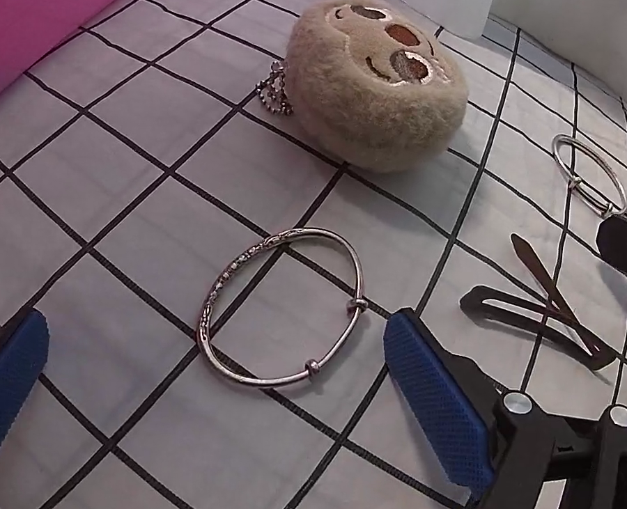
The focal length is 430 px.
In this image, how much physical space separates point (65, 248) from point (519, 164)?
18.4 centimetres

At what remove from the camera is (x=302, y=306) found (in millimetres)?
126

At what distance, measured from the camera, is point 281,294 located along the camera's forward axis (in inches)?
5.00

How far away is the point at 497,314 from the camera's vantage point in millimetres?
136

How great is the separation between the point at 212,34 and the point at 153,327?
0.141 meters

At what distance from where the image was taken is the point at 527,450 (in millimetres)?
67

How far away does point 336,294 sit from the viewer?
0.429 ft

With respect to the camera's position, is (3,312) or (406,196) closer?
(3,312)

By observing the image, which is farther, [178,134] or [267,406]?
[178,134]

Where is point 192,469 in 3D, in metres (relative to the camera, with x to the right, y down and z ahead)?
(-0.028, 0.057, 0.099)

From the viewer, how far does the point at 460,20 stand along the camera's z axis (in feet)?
0.699

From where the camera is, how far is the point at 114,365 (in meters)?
0.106

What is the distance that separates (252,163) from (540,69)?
202 millimetres

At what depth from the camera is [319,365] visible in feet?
0.378

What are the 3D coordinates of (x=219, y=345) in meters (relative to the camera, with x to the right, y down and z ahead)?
(-0.025, 0.026, 0.116)

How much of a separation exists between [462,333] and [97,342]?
11.1cm

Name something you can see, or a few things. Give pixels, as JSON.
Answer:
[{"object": "silver bangle", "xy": [210, 312]}]

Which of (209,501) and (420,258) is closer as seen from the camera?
(209,501)
